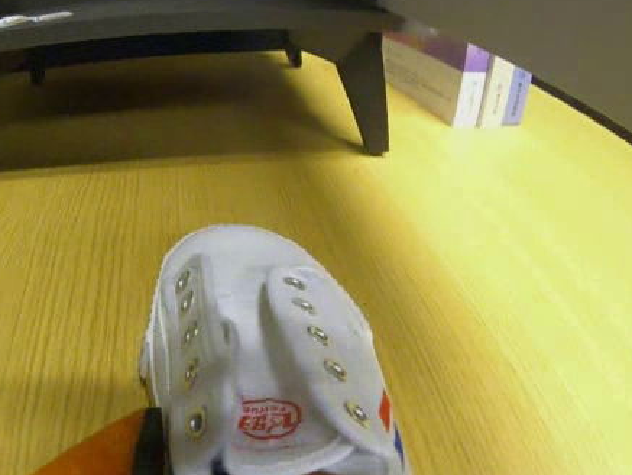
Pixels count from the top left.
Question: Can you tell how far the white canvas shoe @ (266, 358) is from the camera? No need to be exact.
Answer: Somewhere near 13 cm.

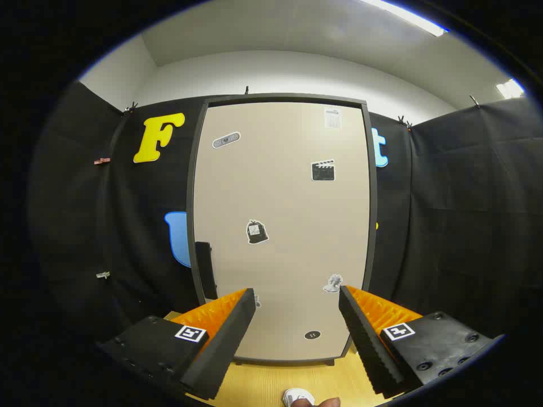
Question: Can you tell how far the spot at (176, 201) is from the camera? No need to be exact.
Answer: Somewhere near 79 cm.

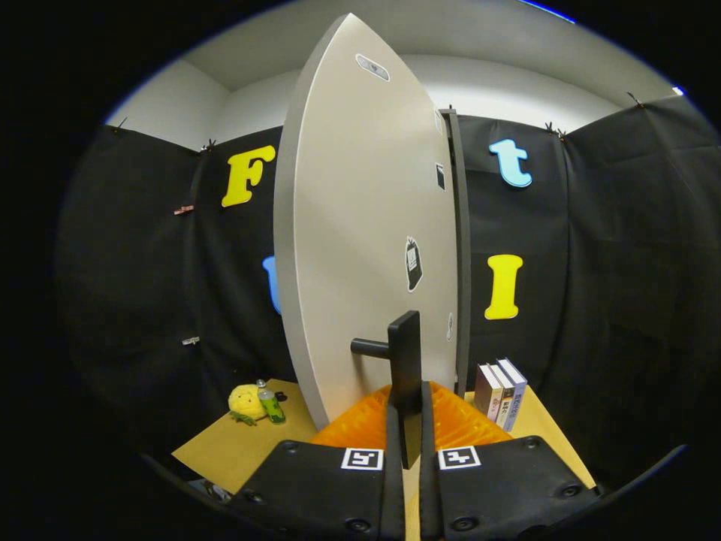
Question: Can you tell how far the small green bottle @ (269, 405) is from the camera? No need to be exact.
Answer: Somewhere near 63 cm.

